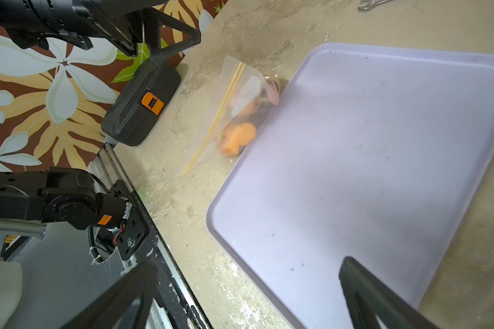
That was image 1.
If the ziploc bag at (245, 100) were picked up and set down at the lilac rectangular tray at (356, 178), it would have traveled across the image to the right.
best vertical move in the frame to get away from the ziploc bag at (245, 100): down
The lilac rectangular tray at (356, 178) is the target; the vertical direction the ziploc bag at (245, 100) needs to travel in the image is down.
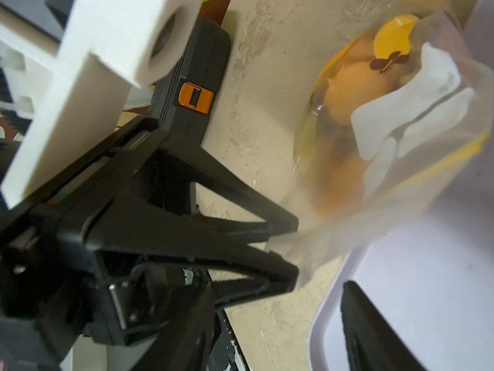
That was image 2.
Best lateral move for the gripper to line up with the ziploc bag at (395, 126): right.
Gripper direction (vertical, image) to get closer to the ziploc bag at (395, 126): up.
